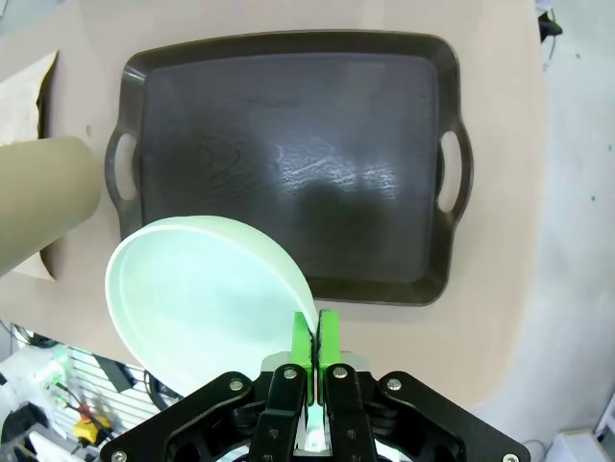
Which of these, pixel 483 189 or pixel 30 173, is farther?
pixel 483 189

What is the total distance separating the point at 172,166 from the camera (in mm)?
392

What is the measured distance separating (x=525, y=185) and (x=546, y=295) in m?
1.172

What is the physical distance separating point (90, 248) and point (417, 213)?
0.449 metres

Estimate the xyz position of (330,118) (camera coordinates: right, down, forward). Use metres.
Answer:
(0.019, -0.127, 0.357)

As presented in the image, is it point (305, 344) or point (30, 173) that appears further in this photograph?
point (30, 173)

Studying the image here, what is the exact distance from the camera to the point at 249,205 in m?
0.388

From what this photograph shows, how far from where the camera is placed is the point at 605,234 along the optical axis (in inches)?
43.94

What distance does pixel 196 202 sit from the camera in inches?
15.66

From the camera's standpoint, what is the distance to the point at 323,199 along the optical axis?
0.375m

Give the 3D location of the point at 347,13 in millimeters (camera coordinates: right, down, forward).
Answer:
(39, -250, 332)

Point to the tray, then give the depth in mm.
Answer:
(289, 164), 372 mm

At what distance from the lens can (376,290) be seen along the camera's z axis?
1.238 feet

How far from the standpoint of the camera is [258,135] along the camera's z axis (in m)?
0.371

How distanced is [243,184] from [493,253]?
297 millimetres

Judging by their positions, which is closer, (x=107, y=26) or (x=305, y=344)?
(x=305, y=344)

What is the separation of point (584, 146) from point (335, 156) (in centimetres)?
131.6

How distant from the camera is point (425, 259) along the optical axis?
375 mm
